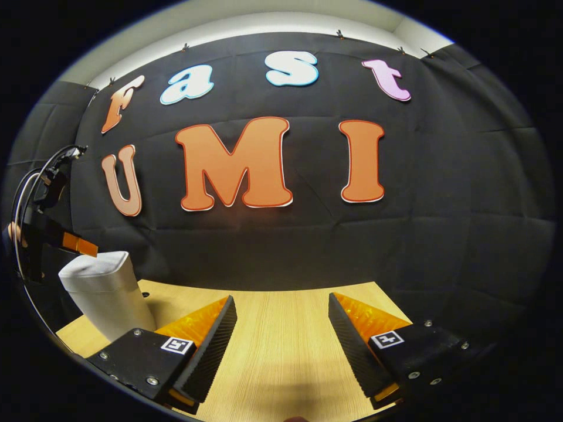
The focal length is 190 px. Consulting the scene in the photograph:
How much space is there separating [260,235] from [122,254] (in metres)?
0.424

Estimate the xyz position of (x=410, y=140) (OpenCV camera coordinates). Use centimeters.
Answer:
(47.1, -29.3, 52.1)

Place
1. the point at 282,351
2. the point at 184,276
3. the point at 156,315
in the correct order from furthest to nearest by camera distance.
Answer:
the point at 184,276 → the point at 156,315 → the point at 282,351

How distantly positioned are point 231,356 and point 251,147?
0.653 m

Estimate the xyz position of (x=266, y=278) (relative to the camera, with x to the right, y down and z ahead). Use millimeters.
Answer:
(-52, 276, 632)

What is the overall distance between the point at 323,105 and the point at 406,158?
35.1cm

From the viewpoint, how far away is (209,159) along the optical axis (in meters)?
0.520

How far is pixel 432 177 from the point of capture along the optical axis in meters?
0.541

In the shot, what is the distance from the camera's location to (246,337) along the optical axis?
15.78 inches

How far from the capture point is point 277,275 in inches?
24.73

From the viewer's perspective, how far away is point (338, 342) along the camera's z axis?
0.361 m

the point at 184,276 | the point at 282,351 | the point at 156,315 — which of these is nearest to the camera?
the point at 282,351

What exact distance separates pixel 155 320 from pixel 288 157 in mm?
729

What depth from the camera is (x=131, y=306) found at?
286mm

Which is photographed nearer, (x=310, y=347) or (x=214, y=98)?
(x=310, y=347)

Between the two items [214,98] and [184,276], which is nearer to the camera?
[214,98]

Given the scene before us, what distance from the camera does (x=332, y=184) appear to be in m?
0.547

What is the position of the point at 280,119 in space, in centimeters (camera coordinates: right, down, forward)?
(-0.2, -31.5, 50.4)

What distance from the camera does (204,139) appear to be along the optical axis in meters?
0.510

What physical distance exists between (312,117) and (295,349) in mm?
743

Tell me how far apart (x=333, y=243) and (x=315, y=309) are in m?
0.260

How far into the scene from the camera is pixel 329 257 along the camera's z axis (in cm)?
61.0

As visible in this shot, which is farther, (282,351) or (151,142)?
(151,142)
